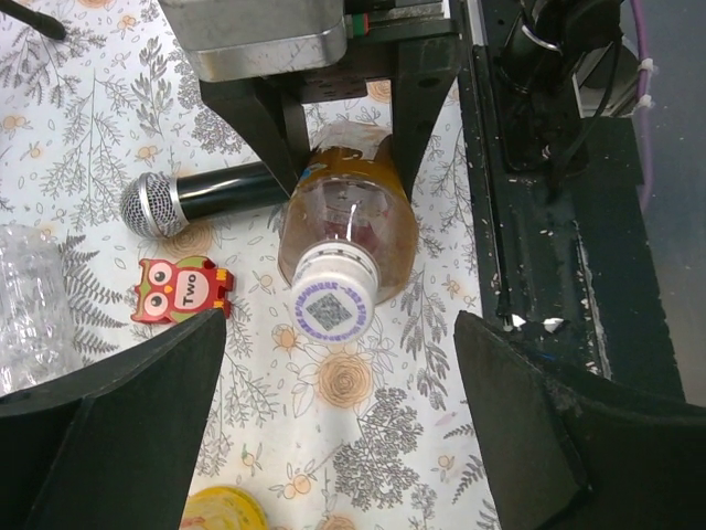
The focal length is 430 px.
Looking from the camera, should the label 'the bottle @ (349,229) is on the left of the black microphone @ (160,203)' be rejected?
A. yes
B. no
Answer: A
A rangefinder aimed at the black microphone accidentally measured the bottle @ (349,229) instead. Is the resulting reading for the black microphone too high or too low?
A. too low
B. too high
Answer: A
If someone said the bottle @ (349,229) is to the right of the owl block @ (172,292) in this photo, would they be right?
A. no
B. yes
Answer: B
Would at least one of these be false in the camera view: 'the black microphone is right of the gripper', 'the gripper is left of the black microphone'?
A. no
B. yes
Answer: B
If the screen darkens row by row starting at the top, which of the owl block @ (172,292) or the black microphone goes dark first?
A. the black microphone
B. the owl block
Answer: A
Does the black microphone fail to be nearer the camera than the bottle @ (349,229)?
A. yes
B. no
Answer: A
